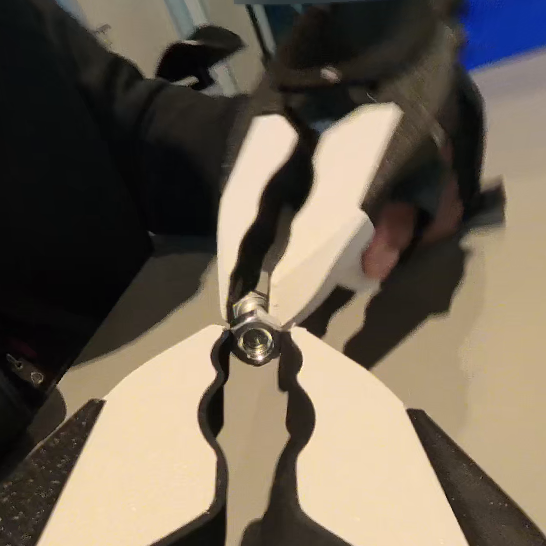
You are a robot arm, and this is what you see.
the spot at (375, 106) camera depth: 18 cm
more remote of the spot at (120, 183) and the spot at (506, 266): The spot at (120, 183)
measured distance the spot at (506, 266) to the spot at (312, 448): 20 cm
